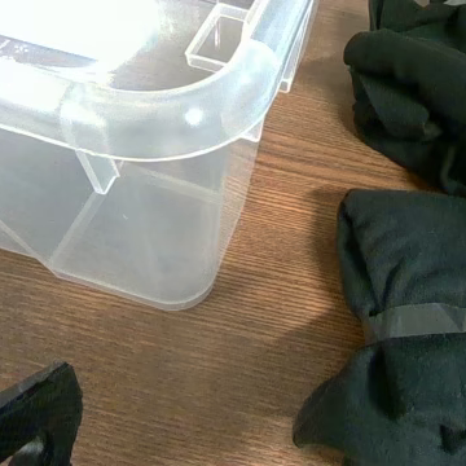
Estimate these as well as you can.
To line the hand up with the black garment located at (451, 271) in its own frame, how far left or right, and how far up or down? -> 7.6cm right / 2.2cm down
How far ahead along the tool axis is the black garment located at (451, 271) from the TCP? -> 9.0cm
